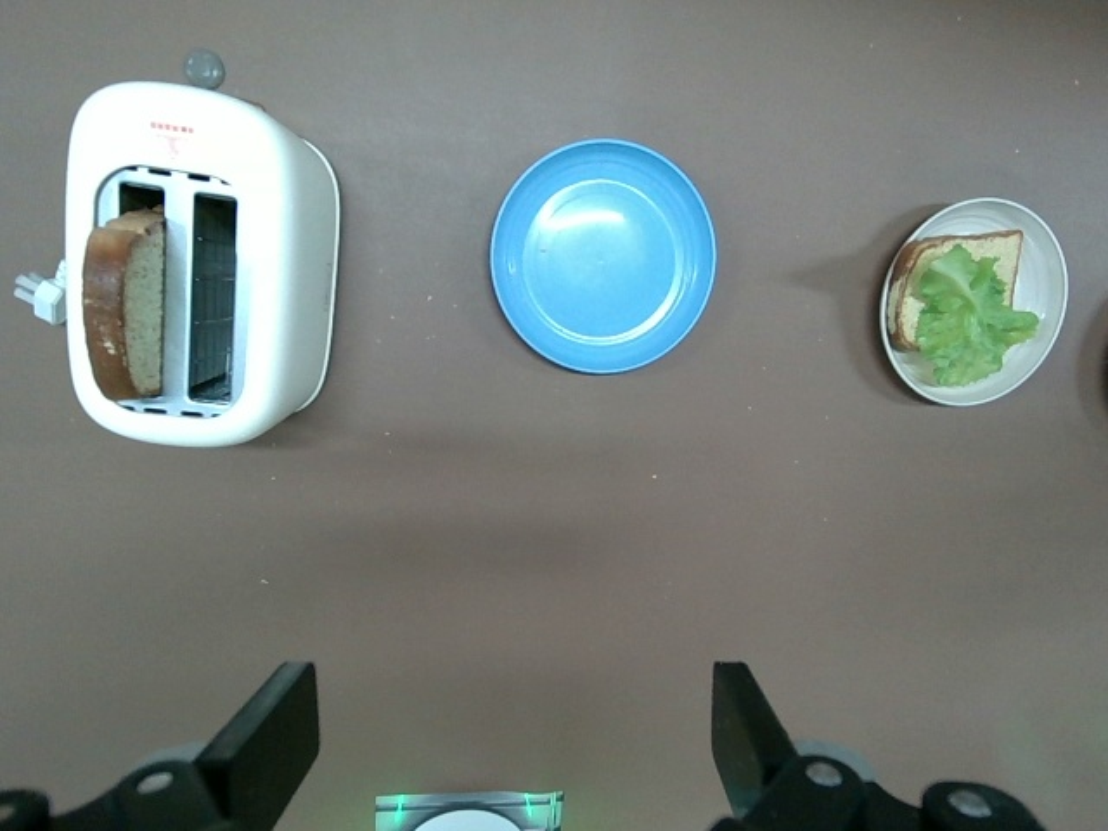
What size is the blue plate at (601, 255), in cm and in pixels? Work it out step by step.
True size ≈ 19.8 cm
Edge pixels: (603, 141), (603, 373)
Size in the image = 373 - 141 = 232 px
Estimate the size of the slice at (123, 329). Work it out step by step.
True size ≈ 10.4 cm
Edge pixels: (123, 215), (123, 399)
Size in the image = 399 - 215 = 184 px
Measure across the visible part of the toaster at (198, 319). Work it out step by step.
True size ≈ 21.7 cm
Edge pixels: (194, 446), (206, 91)
Size in the image = √((206 - 194)² + (446 - 91)²) = 355 px
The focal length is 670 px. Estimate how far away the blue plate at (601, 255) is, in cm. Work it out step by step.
Depth = focal length × true size / size in the image = 670 × 19.8 / 232 = 57.2 cm
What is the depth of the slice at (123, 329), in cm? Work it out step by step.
Depth = focal length × true size / size in the image = 670 × 10.4 / 184 = 37.9 cm
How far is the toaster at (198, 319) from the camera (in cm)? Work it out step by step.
Depth = focal length × true size / size in the image = 670 × 21.7 / 355 = 41.0 cm
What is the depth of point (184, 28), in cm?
52.0
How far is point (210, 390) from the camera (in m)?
0.450
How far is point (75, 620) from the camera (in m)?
0.605
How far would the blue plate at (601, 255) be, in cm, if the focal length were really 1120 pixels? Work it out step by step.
Depth = focal length × true size / size in the image = 1120 × 19.8 / 232 = 95.6 cm
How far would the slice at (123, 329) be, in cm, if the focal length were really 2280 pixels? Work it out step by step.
Depth = focal length × true size / size in the image = 2280 × 10.4 / 184 = 128.9 cm
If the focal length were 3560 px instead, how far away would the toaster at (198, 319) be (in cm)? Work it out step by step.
Depth = focal length × true size / size in the image = 3560 × 21.7 / 355 = 217.6 cm
